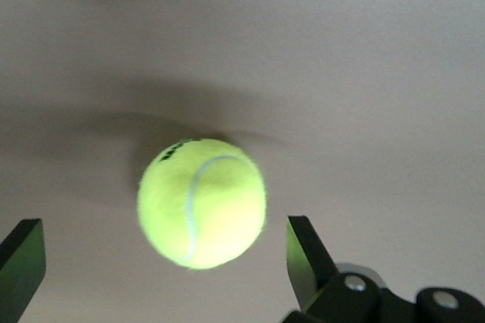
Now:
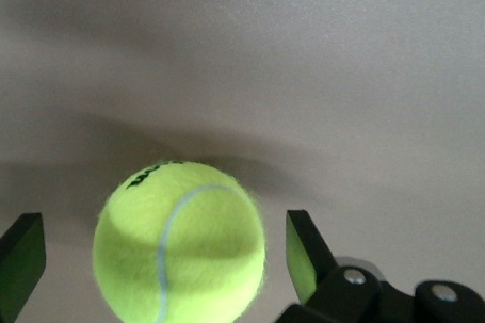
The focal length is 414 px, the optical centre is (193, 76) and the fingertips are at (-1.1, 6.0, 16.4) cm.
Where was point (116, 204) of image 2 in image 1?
[152, 174]
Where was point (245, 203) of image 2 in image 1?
[250, 167]
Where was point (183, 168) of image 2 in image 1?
[201, 144]
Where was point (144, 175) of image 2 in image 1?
[171, 151]
